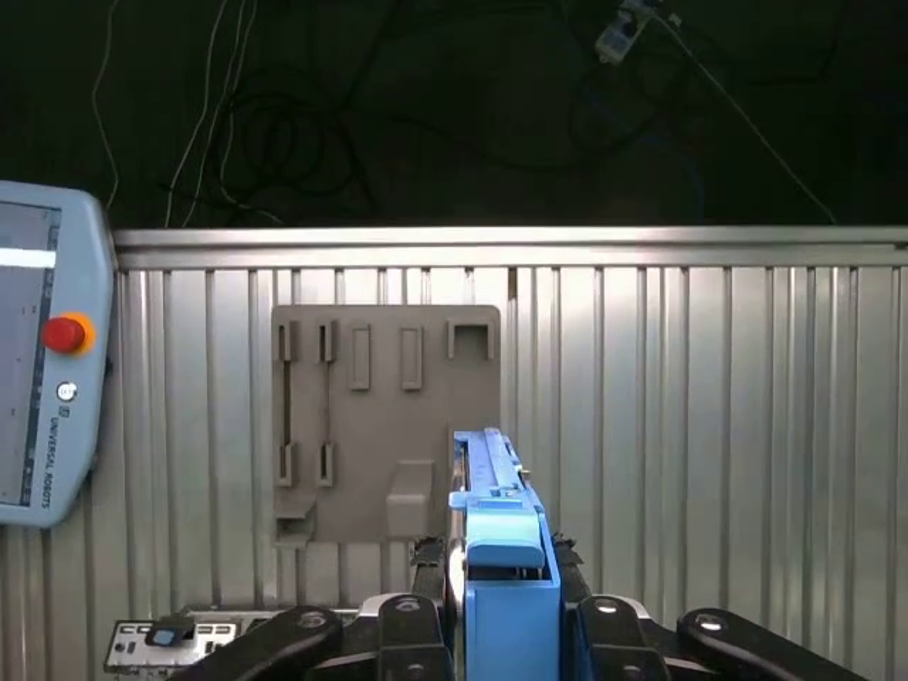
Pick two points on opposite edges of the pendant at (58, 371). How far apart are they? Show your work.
Physical span: about 28.7 cm
Opposite edges: (58, 189), (58, 522)
Apparent span = 522 - 189 = 333 px
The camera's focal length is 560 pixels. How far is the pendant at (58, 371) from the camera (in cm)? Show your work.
Depth = focal length * physical span / apparent span = 560 * 28.7 / 333 = 48.3 cm
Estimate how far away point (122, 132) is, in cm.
134.0
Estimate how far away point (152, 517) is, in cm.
51.9
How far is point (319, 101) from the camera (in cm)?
131.0
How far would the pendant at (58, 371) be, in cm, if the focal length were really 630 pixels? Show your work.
Depth = focal length * physical span / apparent span = 630 * 28.7 / 333 = 54.3 cm
